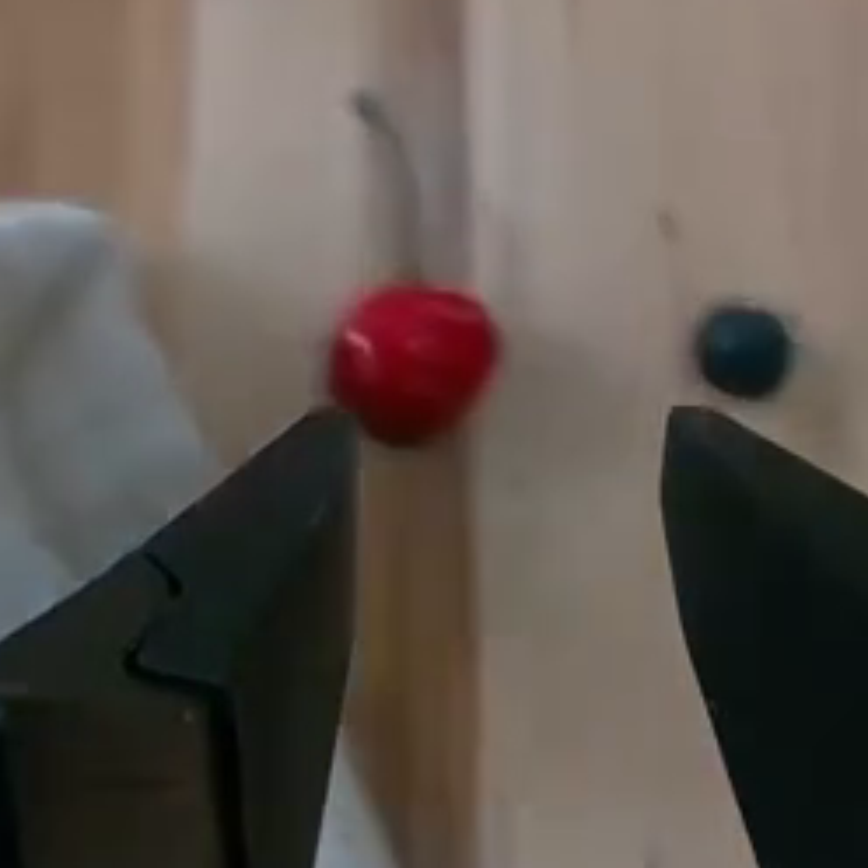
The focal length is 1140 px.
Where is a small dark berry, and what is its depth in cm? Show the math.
Position in the image: (743, 351)
Edges: (695, 340), (793, 364)
Span in pixels = √((793 - 695)² + (364 - 340)²) = 101 px
True span ≈ 1.4 cm
Distance from the camera = focal length × true span / span in pixels = 1140 × 1.4 / 101 = 15.8 cm
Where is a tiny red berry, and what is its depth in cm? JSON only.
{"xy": [411, 358], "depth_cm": 15.0}
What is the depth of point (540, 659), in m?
0.16
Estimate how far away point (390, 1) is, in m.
0.18
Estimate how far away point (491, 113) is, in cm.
17.7
